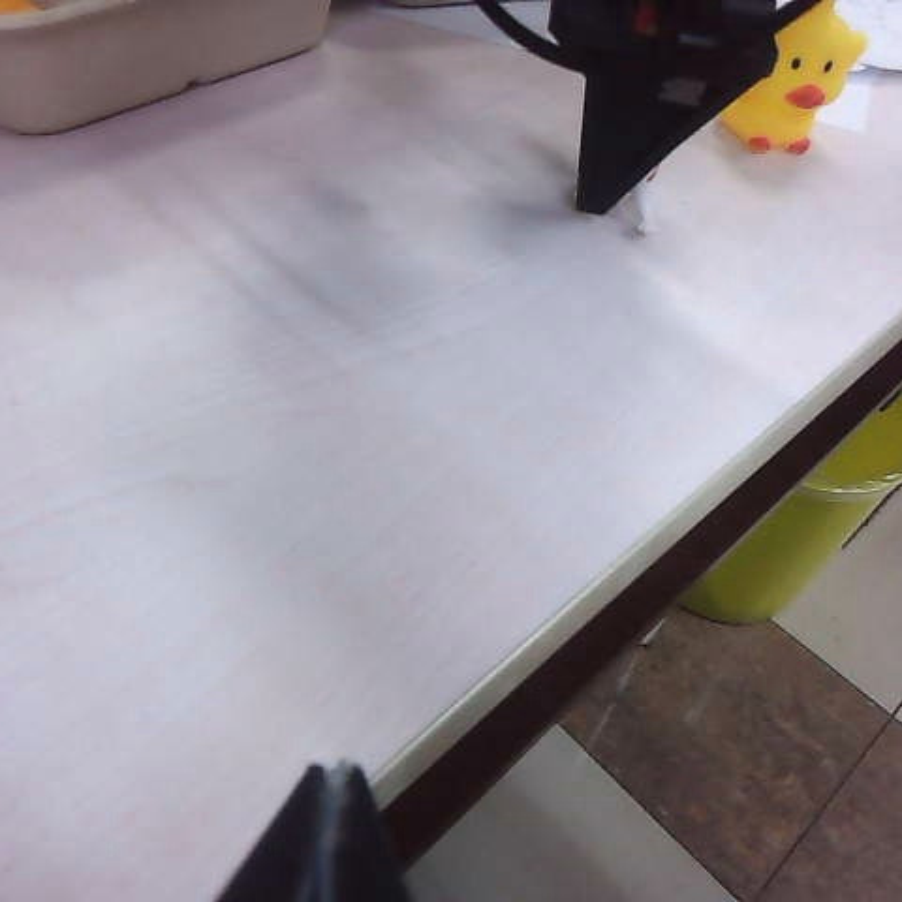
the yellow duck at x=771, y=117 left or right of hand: Right
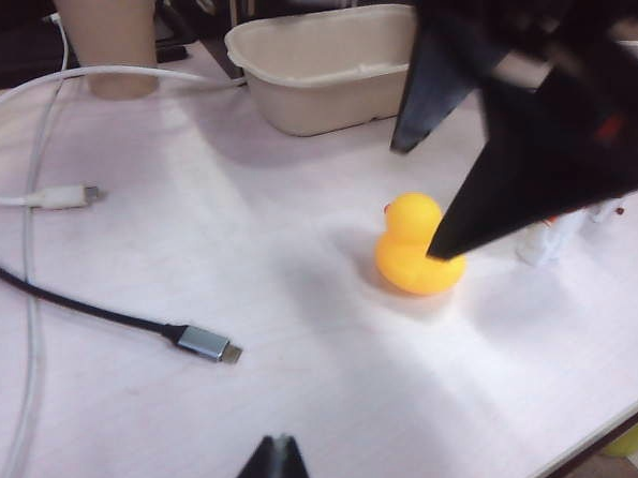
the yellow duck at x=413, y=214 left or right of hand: Right
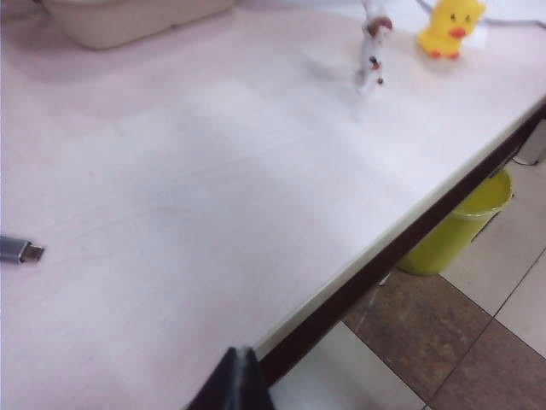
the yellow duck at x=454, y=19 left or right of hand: Right
